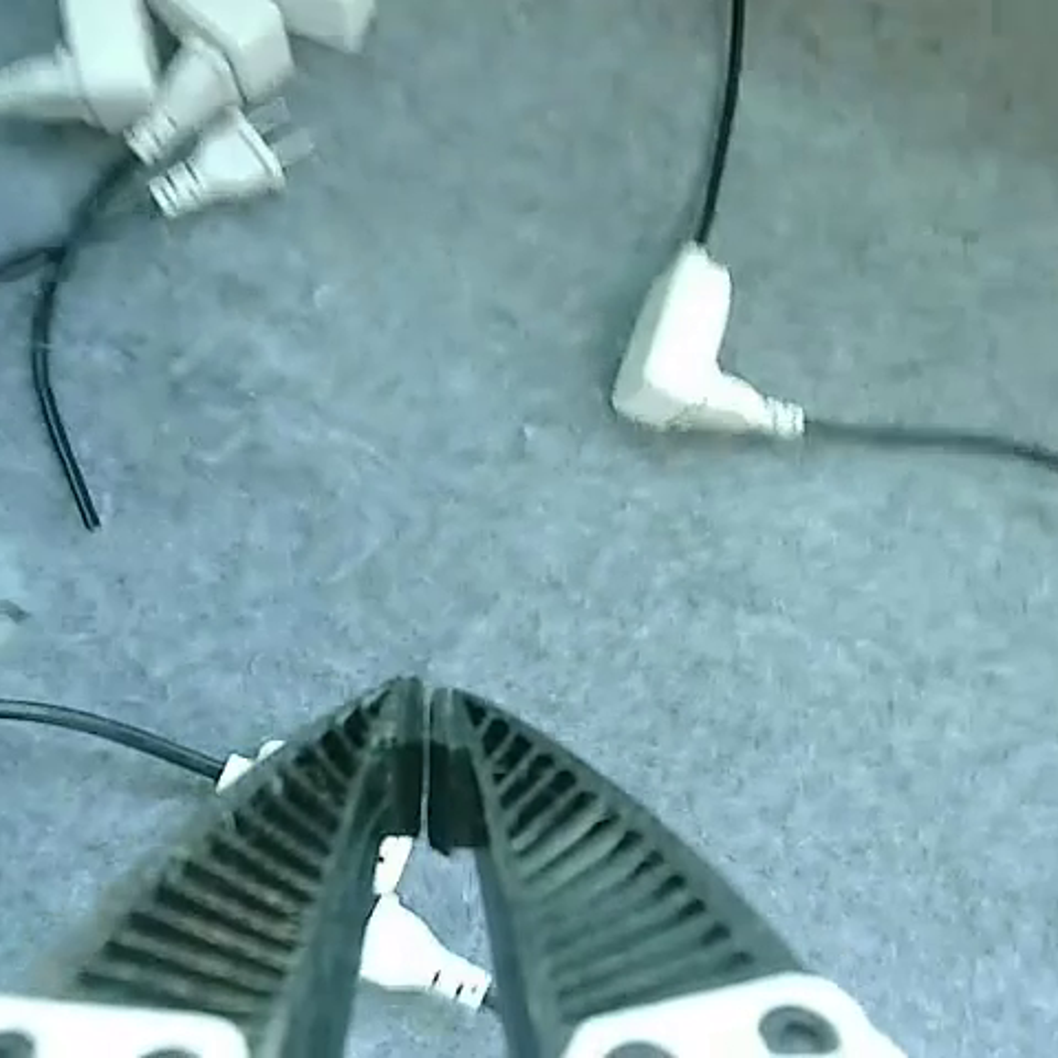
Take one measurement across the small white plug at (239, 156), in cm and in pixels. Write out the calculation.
Real size ≈ 5.0 cm
Endpoints: (150, 182), (307, 137)
Apparent size = √((307 - 150)² + (182 - 137)²) = 163 px
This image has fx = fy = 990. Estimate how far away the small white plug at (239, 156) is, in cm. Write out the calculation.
Depth = focal length × real size / apparent size = 990 × 5.0 / 163 = 30.4 cm
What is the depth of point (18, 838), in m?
0.274
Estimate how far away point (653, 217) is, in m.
0.332
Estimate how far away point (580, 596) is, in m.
0.308
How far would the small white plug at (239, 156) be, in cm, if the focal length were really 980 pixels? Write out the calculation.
Depth = focal length × real size / apparent size = 980 × 5.0 / 163 = 30.1 cm
